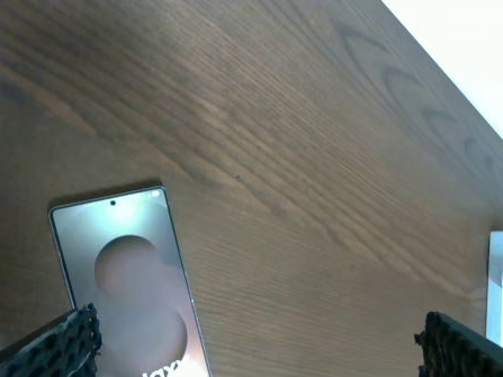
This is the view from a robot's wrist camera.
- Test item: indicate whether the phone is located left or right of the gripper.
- Left.
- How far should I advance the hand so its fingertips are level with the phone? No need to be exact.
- 140 mm.
